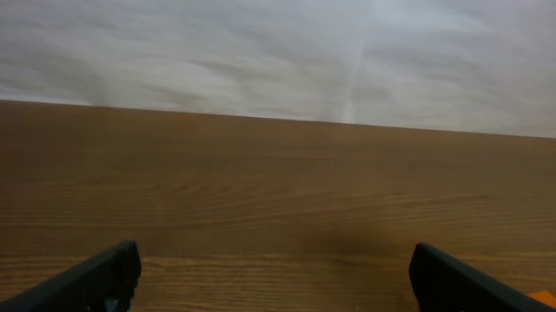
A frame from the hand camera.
What is the Euclidean distance between the spot at <346, 203> and the spot at <334, 157>, in centimeters? Answer in JSON.
Answer:
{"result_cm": 13.3}
What's the camera depth reading for the spot at <346, 203>, in centimeters? Answer in JSON.
Answer:
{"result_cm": 40.9}
In terms of depth, which comes first from the camera: the spot at <334, 157> or the spot at <412, 298>? Answer in JSON.
Answer:
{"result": "spot at <412, 298>"}
Range to the spot at <71, 133>, in centimeters? Answer in JSON.
Answer:
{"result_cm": 48.7}
Q: distance between the spot at <359, 62> and the spot at <71, 133>, in centimeters? Answer in JSON.
Answer:
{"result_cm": 57.0}
Tell me the distance from the camera to the spot at <359, 62>. [centimeters] Answer in JSON.
Answer:
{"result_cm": 59.9}
